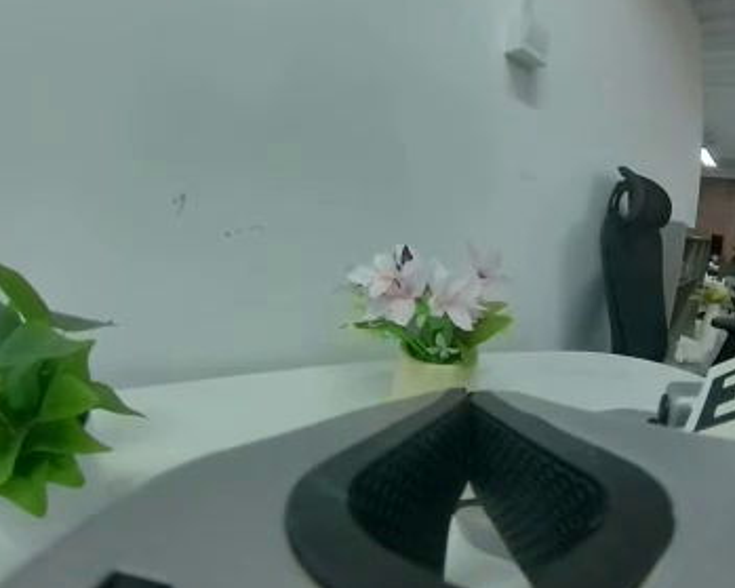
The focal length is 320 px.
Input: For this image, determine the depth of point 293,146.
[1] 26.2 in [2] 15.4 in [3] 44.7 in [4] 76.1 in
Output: [2] 15.4 in
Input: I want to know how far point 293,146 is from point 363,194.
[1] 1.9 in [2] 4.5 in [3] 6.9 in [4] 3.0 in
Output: [2] 4.5 in
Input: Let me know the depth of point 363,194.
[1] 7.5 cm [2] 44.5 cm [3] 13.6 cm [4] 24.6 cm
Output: [2] 44.5 cm
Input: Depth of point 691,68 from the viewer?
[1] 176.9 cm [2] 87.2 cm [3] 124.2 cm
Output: [2] 87.2 cm
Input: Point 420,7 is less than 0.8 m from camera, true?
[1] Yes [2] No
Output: [1] Yes
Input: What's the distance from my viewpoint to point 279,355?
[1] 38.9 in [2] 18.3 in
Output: [2] 18.3 in
